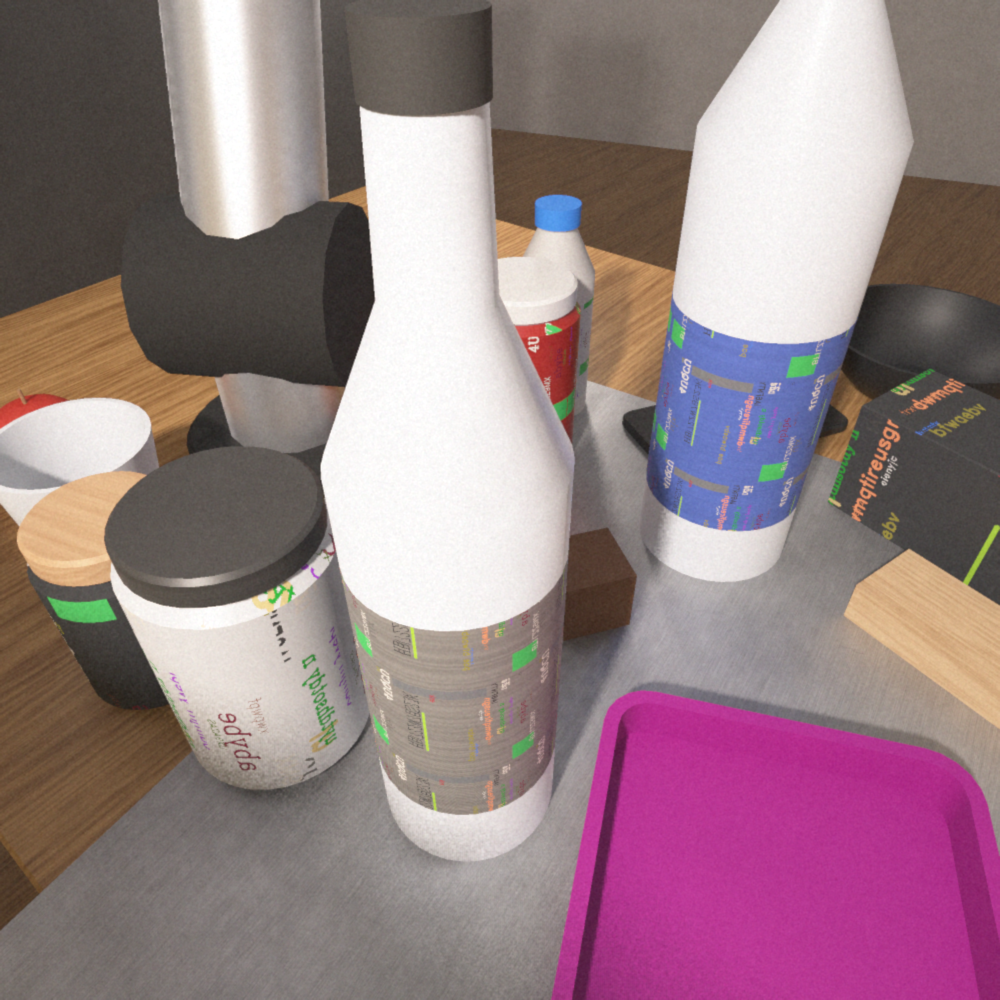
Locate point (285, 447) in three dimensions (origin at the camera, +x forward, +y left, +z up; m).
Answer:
(0.482, 0.136, 0.033)

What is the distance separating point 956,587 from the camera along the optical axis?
405mm

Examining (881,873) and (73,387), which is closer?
(881,873)

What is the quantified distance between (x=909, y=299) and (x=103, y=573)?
62.0cm

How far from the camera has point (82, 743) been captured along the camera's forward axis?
0.367 meters

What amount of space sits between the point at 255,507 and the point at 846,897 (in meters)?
0.281

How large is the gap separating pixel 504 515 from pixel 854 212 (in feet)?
0.697

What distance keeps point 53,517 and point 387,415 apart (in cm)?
22.0

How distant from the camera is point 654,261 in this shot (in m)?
2.568

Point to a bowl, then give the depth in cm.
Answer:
[923, 339], 62.5 cm

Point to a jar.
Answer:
(242, 612)

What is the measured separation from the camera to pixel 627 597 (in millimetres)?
403

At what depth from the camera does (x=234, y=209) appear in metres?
0.400

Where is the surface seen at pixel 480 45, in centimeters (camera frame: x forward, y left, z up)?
(15.3, 0.4, 9.1)

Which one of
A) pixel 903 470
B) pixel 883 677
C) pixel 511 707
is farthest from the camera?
pixel 903 470

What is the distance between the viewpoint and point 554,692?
28.2 cm

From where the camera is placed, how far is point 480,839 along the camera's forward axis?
31.0cm

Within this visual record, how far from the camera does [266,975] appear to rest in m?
0.290

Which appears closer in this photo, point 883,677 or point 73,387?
point 883,677
